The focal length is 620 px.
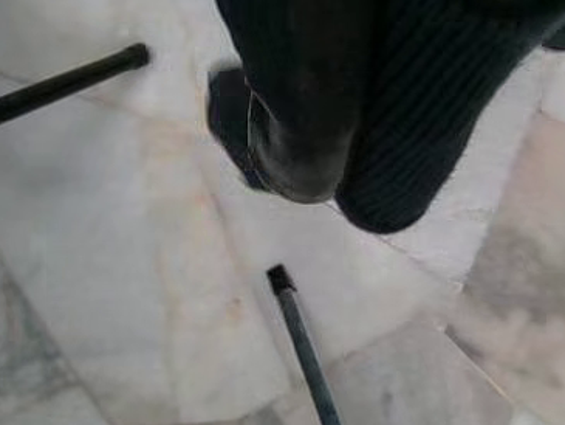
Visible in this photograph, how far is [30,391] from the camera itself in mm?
767

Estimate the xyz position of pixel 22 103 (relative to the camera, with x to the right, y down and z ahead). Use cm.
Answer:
(-21.0, -8.9, 52.5)

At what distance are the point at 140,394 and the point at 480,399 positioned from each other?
16.19 inches

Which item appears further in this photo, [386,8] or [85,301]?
[85,301]

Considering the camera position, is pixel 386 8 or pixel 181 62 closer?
pixel 386 8

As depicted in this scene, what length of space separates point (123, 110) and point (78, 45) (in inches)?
2.97

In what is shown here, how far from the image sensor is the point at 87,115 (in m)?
0.66

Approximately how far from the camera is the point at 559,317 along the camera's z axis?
2.322 ft

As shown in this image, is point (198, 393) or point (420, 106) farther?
point (198, 393)

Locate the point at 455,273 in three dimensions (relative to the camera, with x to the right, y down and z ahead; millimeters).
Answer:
(199, 70, 696)

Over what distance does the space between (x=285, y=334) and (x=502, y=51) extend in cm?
68.4

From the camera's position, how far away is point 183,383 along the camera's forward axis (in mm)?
750

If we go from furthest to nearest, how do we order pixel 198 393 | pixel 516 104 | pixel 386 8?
1. pixel 198 393
2. pixel 516 104
3. pixel 386 8

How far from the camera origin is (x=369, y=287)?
70.4 centimetres

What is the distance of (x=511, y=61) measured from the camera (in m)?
0.06

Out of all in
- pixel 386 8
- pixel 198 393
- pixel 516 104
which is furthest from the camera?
pixel 198 393

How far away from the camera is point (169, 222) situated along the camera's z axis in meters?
0.69

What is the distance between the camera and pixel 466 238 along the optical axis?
2.242 ft

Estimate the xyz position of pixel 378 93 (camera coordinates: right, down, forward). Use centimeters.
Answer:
(1.0, -1.2, 6.4)

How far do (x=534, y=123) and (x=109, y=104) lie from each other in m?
0.45

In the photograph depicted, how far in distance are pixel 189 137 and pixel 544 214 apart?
39.9cm

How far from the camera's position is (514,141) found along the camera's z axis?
0.65 meters

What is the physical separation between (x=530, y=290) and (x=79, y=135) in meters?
0.53
